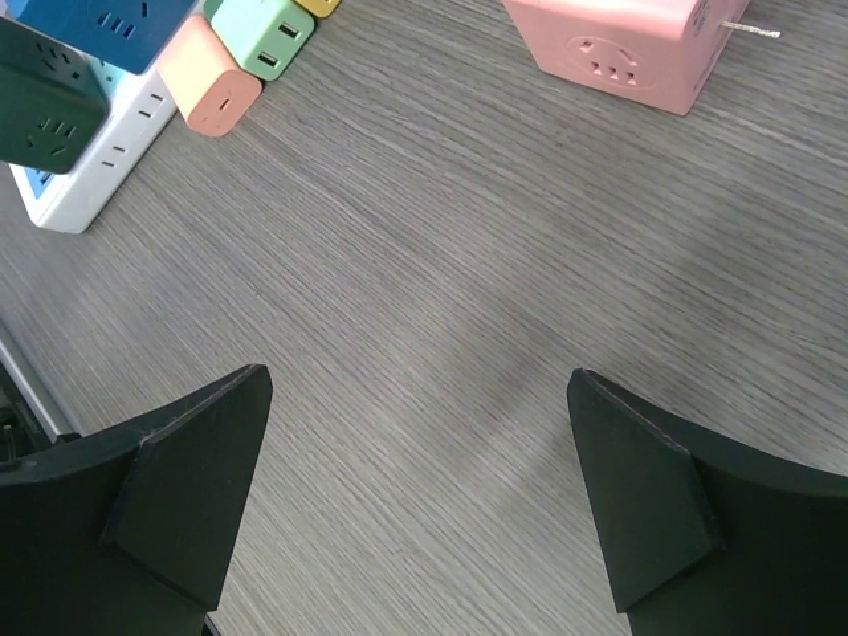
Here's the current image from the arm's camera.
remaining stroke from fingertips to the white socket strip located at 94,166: 18.7 cm
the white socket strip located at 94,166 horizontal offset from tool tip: 19.9 cm left
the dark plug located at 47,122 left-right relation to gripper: left
